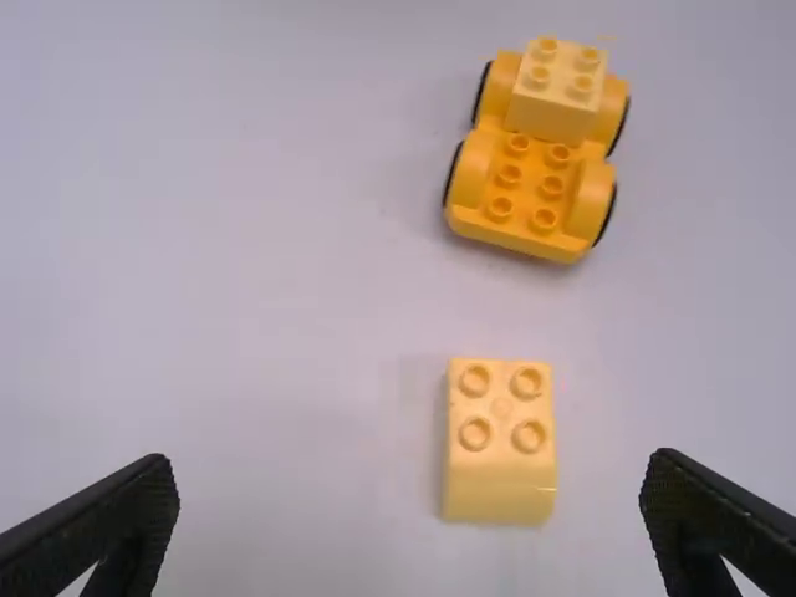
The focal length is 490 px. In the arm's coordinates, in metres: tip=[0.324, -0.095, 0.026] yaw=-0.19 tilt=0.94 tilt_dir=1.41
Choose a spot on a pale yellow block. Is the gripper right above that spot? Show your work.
Pale yellow block: at (556, 93)
Where the gripper would land: (418, 508)
Offset right in the picture ≈ 0.053 m
Offset up in the picture ≈ 0.136 m
Picture right, in the arm's axes = (cos(yaw), sin(yaw)) = (cos(-0.19), sin(-0.19)) = (0.982, -0.189)
Picture up, in the arm's axes = (-sin(yaw), cos(yaw)) = (0.189, 0.982)
Move = offset right × picture right + offset up × picture up = 0.053 × (0.982, -0.189) + 0.136 × (0.189, 0.982) = (0.078, 0.124) m
Goal = tip + move = (0.324, -0.095) + (0.078, 0.124) = (0.402, 0.029) m
Length of the move = √(0.078² + 0.124²) = 0.146 m
Lined up (within 0.02 m)? 0.146 ≥ 0.02, so no
